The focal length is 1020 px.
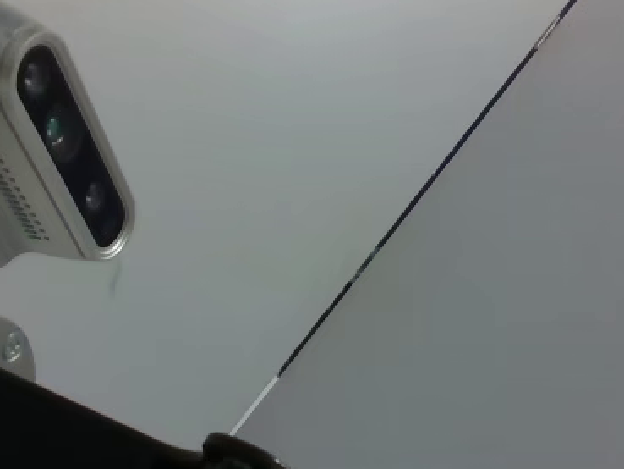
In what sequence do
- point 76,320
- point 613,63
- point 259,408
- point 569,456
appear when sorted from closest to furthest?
point 569,456 → point 76,320 → point 259,408 → point 613,63

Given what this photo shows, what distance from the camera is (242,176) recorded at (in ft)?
2.674

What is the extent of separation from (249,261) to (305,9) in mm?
209

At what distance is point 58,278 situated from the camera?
730mm

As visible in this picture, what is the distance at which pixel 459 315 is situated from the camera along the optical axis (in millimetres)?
789

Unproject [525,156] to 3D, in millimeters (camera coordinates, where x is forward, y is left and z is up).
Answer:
(893, -184, 67)

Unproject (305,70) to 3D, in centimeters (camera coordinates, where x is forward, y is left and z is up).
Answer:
(84.4, 0.6, 13.4)

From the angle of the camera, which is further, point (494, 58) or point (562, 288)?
point (494, 58)

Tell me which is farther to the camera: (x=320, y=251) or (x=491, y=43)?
(x=491, y=43)

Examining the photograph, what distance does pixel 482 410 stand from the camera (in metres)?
0.705

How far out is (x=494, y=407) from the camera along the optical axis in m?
0.702

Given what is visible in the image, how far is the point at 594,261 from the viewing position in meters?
0.754

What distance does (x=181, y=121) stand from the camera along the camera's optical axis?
2.557 feet

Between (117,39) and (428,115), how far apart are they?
1.013 ft

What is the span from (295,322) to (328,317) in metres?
0.034

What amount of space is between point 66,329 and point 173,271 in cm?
9.4

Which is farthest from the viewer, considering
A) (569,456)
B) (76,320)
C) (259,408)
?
(259,408)

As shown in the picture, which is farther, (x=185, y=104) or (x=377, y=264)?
(x=377, y=264)

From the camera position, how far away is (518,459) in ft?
2.163

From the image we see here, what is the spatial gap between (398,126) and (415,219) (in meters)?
0.083

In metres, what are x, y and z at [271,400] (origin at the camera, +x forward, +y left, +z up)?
(0.834, 0.033, -0.136)

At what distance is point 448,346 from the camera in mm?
770

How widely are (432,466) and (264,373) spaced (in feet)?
0.649
